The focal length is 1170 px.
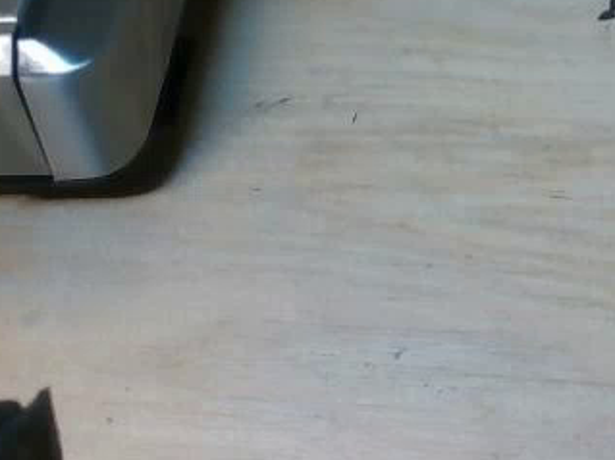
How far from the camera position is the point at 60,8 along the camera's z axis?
32.7 cm

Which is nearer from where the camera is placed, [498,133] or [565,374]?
[565,374]

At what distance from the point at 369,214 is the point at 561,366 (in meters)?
0.072

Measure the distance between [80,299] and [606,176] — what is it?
0.497ft

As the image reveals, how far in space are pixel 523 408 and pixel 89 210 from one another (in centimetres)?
14.5

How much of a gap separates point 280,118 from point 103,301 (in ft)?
0.247

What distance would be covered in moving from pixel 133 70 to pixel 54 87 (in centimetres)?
2.4

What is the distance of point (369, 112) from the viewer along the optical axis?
0.353 m

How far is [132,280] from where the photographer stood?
1.117ft

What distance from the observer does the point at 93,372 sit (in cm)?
32.7

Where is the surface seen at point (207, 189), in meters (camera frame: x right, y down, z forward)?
(-0.029, -0.012, 0.352)

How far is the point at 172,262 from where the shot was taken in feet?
1.117

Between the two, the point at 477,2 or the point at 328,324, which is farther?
the point at 477,2

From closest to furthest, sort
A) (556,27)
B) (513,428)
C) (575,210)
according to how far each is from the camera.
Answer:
(513,428), (575,210), (556,27)

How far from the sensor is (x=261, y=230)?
0.339 m

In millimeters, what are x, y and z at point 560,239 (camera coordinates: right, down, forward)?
(68, 3, 313)

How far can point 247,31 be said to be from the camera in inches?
15.06

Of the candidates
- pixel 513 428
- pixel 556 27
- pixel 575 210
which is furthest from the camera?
pixel 556 27

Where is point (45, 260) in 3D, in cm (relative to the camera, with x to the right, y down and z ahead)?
(-7.5, 0.9, 35.2)

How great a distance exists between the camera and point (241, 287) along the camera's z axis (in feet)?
1.083

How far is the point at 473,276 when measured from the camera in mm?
314

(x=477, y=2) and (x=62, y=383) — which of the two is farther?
(x=477, y=2)

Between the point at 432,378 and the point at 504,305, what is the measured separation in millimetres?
27
